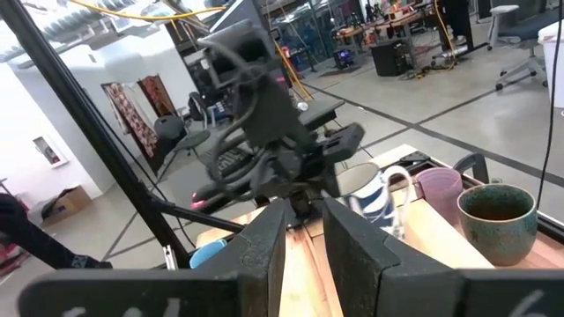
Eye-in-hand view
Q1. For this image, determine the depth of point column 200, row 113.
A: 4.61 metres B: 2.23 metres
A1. A

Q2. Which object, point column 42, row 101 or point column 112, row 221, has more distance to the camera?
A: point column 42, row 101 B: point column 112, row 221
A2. A

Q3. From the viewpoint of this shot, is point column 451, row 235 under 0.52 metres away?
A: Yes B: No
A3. A

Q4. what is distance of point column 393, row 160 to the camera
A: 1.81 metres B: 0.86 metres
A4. B

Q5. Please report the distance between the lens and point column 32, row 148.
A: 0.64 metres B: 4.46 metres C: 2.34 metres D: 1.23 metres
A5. B

